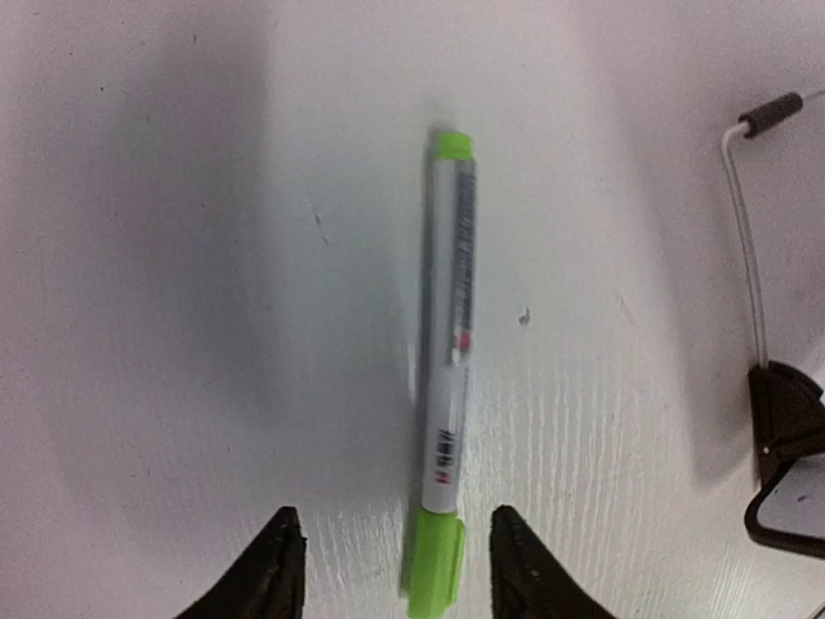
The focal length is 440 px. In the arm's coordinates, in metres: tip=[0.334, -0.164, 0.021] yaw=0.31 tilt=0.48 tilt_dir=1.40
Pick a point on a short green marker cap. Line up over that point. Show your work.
Short green marker cap: at (440, 535)
Where the gripper would land: (383, 483)
Gap right in the image ~ 0.016 m
Gap up in the image ~ -0.018 m
Image right, in the arm's axes = (cos(yaw), sin(yaw)) = (cos(0.31), sin(0.31)) = (0.952, 0.305)
Image up, in the arm's axes = (-sin(yaw), cos(yaw)) = (-0.305, 0.952)
Move = gap right * image right + gap up * image up = 0.016 * (0.952, 0.305) + (-0.018) * (-0.305, 0.952) = (0.021, -0.012) m
Goal = tip + move = (0.334, -0.164) + (0.021, -0.012) = (0.355, -0.176) m
Length of the move = sqrt(0.021**2 + (-0.012)**2) = 0.024 m
Lined up already (within 0.02 m)? 0.024 >= 0.02, so no
